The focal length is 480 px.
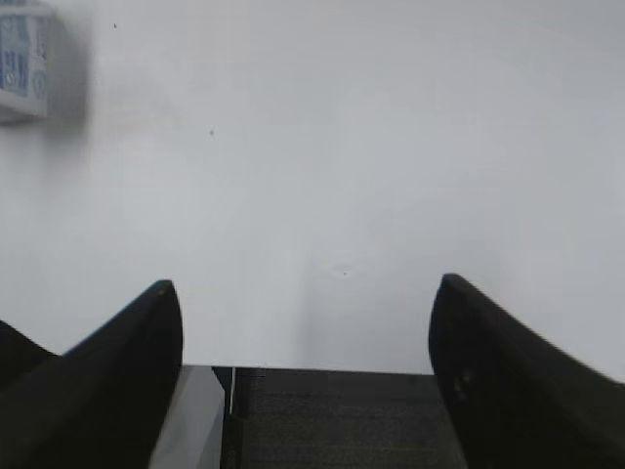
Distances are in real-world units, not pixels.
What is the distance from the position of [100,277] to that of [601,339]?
11.47 inches

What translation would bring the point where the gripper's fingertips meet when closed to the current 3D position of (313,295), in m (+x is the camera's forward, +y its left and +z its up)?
(0.156, -0.001, -0.020)

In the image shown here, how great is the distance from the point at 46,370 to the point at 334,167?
21.2 cm

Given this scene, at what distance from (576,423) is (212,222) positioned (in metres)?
0.234

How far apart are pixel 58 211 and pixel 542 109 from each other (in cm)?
28.4

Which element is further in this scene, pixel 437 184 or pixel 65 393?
pixel 437 184

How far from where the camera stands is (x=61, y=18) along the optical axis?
273 millimetres

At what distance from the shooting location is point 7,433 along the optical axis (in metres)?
0.062

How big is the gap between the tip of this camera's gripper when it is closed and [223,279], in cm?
16.4

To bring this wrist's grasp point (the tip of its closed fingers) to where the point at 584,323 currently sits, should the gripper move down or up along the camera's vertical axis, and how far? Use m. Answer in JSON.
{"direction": "down", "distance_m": 0.037}

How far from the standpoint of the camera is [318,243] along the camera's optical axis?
0.911 feet

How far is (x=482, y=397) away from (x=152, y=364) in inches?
2.61

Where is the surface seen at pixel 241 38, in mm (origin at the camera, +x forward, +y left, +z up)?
(276, 42, 102)

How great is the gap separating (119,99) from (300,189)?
11.4cm

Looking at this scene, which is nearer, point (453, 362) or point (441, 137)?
point (453, 362)

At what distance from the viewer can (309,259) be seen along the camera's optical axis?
278mm

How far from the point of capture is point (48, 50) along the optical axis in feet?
0.896

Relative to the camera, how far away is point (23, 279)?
0.899ft

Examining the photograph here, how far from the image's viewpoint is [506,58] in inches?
11.06

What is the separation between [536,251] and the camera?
281 millimetres

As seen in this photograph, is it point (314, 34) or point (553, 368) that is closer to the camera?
point (553, 368)

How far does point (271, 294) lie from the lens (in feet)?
0.909

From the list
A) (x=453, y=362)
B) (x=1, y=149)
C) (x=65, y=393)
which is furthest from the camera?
(x=1, y=149)

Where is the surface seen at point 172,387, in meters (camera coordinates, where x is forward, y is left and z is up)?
(0.112, 0.033, -0.040)

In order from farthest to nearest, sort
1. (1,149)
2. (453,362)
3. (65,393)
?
(1,149) > (453,362) > (65,393)

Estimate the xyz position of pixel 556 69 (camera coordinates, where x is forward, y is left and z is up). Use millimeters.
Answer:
(282, -141, 86)

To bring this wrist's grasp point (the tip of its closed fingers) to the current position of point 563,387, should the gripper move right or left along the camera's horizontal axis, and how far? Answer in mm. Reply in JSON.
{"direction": "right", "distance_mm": 39}
